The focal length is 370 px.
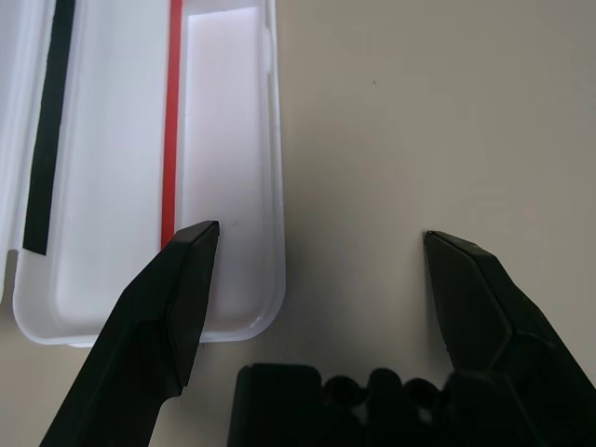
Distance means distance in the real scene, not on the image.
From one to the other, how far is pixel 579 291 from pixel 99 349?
0.130 m

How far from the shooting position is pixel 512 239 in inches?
4.59

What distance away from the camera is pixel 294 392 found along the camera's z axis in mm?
61

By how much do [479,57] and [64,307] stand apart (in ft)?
0.562

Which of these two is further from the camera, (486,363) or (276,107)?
(276,107)

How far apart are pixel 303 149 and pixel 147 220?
6.1 cm

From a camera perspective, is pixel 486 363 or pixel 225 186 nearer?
pixel 486 363

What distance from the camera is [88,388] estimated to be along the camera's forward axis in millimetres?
62

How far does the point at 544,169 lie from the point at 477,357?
0.072 m

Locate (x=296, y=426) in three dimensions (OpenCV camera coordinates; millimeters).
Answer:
(0, 31, 56)

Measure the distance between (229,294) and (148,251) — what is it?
0.034 meters

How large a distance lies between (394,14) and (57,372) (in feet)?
0.572

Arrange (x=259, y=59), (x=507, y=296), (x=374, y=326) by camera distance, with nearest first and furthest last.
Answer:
1. (x=507, y=296)
2. (x=374, y=326)
3. (x=259, y=59)

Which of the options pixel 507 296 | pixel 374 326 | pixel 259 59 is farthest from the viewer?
pixel 259 59

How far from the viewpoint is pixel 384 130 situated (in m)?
0.128

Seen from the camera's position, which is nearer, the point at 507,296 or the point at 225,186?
the point at 507,296

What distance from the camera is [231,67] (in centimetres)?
14.4

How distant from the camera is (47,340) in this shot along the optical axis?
121 mm

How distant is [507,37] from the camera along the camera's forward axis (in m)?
0.132

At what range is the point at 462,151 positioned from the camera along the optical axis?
0.123m

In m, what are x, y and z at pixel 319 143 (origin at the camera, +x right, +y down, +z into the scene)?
(0.008, -0.029, 0.129)

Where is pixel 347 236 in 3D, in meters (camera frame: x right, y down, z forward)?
(0.016, 0.004, 0.121)

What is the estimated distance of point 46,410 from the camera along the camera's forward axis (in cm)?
11.8
